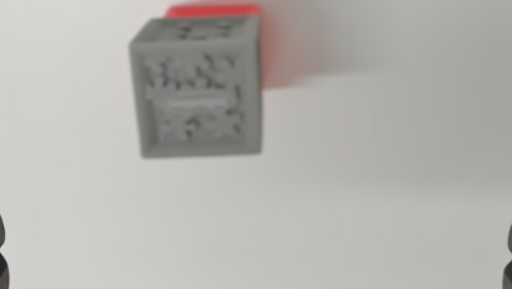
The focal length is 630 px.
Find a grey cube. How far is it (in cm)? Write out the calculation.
Pixel: (196, 66)
Endpoints: (133, 88), (260, 84)
Span in pixels = sqrt((260 - 133)**2 + (88 - 84)**2) = 127 px
Real span ~ 5.5 cm
Distance from the camera = focal length * real span / span in pixels = 630 * 5.5 / 127 = 27.3 cm
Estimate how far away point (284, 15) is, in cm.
37.4
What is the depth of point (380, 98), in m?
0.39
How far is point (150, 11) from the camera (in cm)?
37.6
